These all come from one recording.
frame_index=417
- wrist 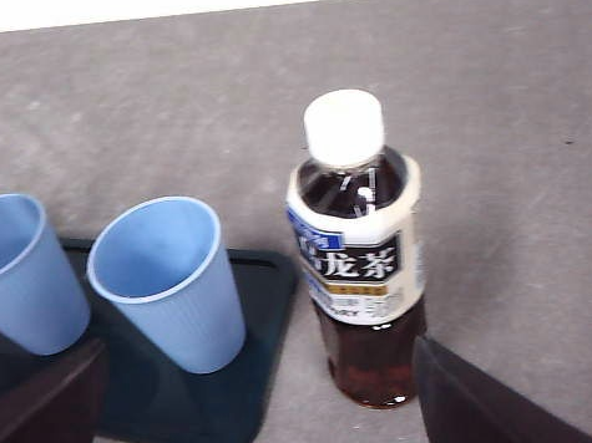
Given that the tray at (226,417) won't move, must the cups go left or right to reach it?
right

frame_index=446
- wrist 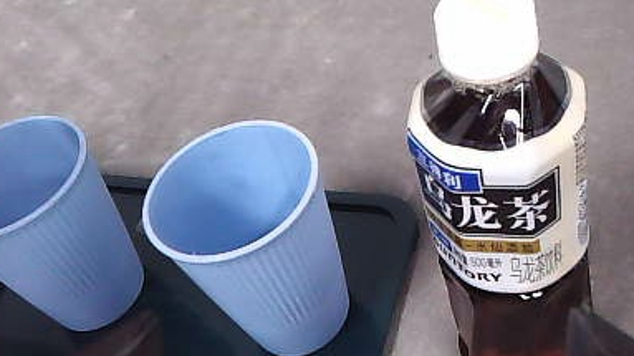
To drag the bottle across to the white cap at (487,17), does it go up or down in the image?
up

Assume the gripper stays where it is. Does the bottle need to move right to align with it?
no

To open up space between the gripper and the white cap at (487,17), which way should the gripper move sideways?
left

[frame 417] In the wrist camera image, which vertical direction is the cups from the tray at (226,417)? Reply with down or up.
up

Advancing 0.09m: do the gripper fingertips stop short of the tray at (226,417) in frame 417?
yes

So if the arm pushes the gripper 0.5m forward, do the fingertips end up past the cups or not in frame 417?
yes

